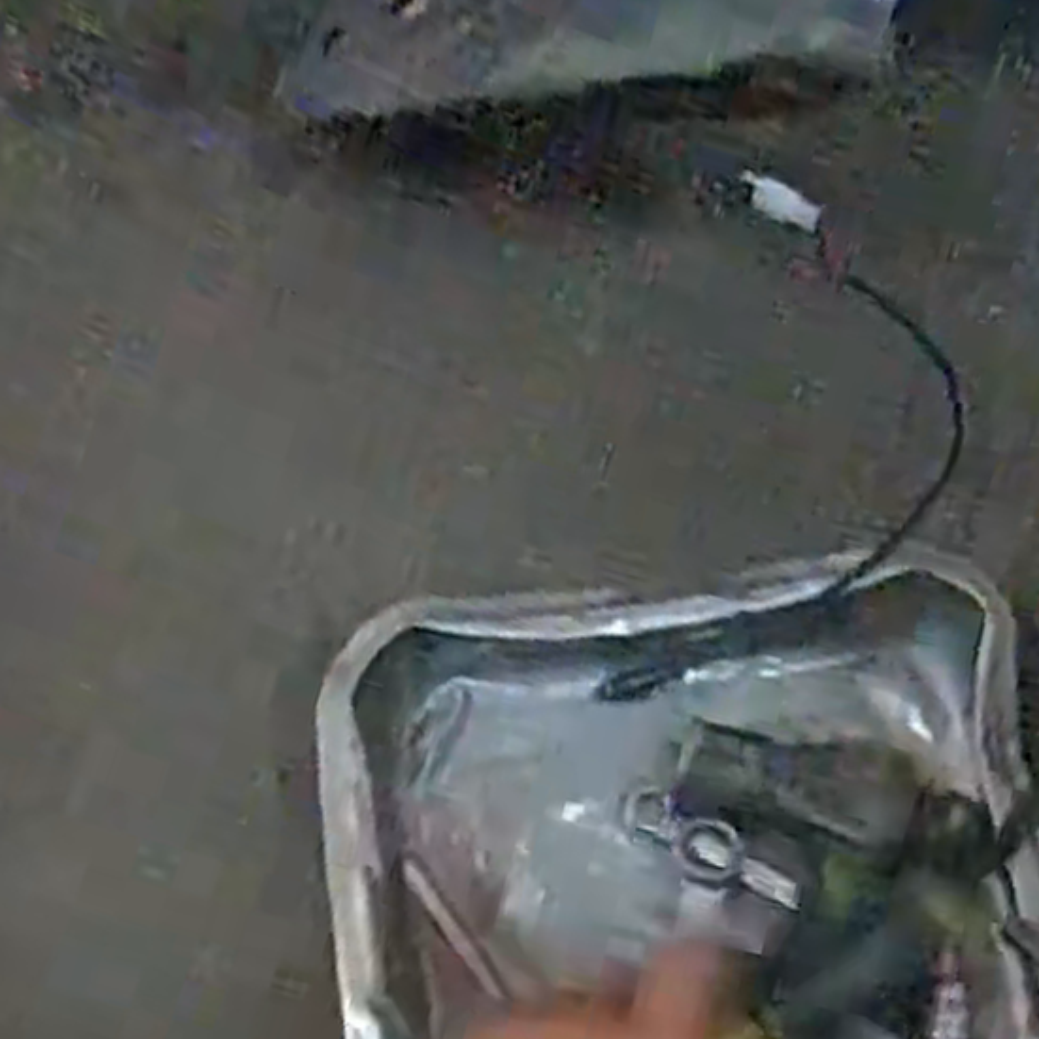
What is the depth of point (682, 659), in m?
0.566
